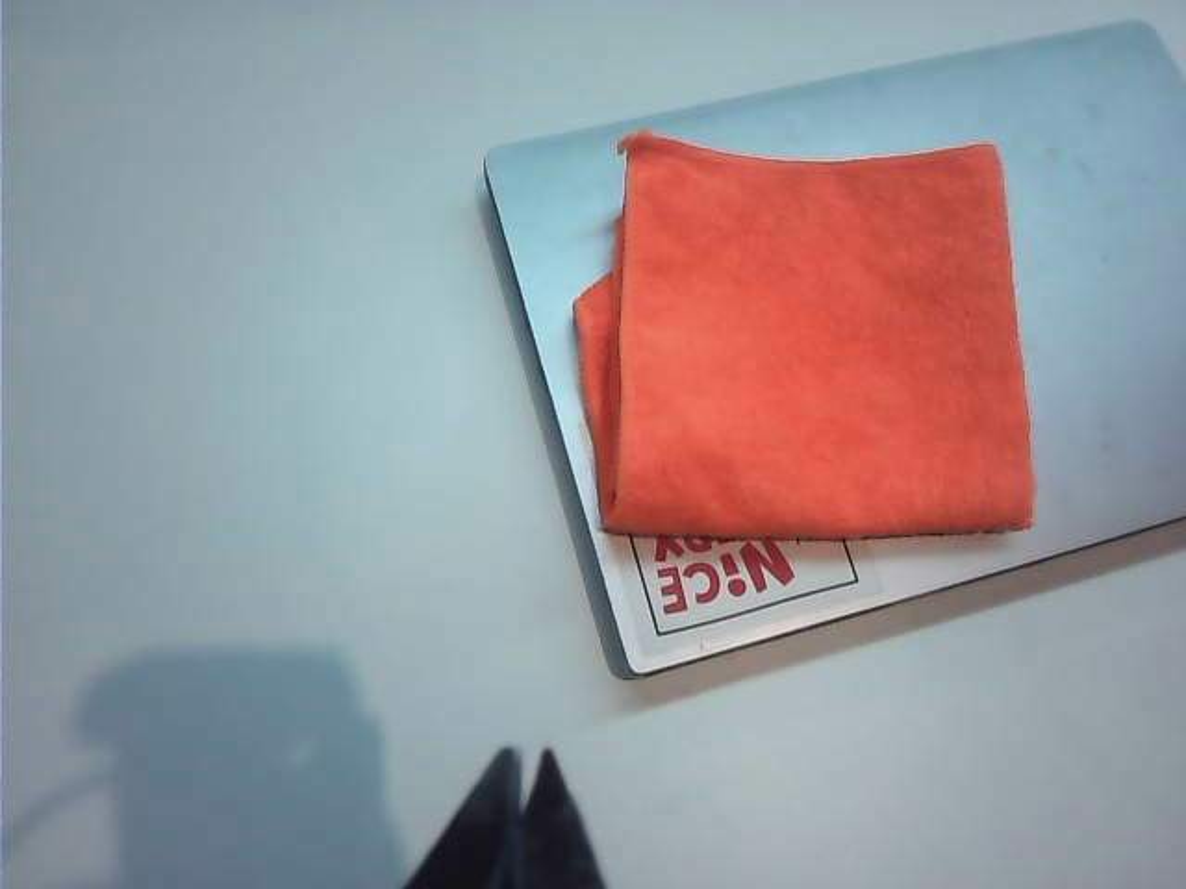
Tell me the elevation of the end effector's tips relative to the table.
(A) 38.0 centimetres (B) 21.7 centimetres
B
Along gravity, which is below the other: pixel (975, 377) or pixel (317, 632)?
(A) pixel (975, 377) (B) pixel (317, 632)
B
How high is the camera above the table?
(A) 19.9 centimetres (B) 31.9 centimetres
B
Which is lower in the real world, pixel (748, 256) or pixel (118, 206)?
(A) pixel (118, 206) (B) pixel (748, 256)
A
